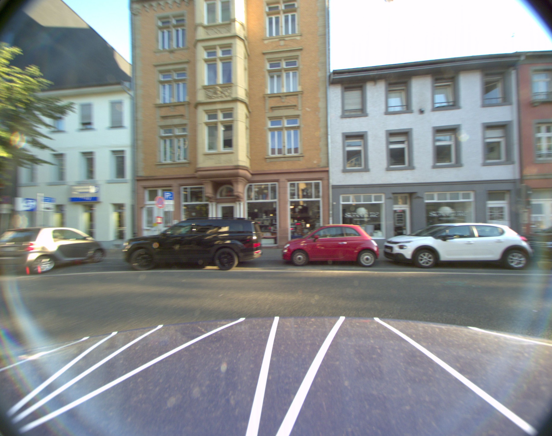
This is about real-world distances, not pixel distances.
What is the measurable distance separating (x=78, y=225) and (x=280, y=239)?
13.1 m

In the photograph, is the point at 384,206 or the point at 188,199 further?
the point at 188,199

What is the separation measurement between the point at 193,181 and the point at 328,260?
9218mm

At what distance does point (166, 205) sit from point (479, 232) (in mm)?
13369

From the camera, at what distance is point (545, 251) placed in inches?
236

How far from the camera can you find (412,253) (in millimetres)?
6345

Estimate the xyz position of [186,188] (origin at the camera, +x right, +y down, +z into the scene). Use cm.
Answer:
(-554, -195, 1184)

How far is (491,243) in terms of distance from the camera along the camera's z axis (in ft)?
19.9

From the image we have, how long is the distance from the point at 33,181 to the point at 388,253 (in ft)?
71.9

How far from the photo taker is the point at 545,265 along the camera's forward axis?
607 centimetres

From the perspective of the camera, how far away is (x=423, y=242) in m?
6.37

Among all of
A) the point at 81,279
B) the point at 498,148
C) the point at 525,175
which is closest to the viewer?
the point at 81,279

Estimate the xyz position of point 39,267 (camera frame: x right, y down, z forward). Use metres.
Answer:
(-7.72, 1.55, 6.31)

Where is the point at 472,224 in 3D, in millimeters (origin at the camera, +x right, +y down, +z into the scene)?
(10334, 204, 10266)

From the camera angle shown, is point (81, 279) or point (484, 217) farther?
point (484, 217)

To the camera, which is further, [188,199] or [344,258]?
[188,199]

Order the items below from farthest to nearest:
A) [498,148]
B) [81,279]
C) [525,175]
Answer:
[498,148] > [525,175] > [81,279]

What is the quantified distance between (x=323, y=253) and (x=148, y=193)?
1221cm

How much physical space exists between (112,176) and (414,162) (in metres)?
18.1

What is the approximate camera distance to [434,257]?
622 centimetres

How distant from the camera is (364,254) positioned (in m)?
6.61

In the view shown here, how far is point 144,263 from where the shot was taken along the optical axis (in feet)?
20.9

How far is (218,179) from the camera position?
10386 mm
